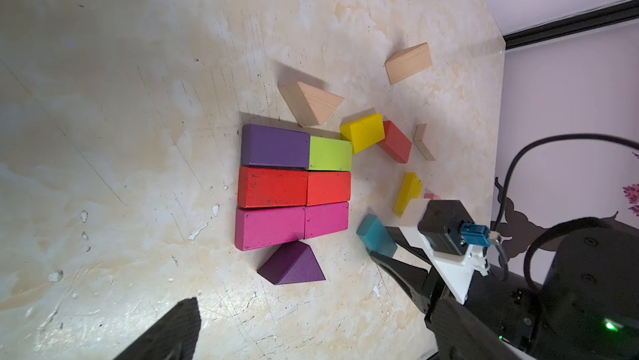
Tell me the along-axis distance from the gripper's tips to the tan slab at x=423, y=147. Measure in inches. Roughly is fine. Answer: Something like 12 inches.
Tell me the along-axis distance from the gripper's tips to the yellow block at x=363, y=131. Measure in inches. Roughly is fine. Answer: Something like 8 inches.
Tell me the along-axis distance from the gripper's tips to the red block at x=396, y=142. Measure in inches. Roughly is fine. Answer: Something like 10 inches.
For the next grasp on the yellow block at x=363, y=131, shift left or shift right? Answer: Right, judging by the image.
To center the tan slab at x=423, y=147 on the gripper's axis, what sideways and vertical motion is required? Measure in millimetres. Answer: Aligning the claw with the tan slab at x=423, y=147 in the end effector's frame takes 169 millimetres to the right and 62 millimetres down.
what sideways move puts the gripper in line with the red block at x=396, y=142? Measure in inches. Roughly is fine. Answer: For the red block at x=396, y=142: 4 inches to the right.
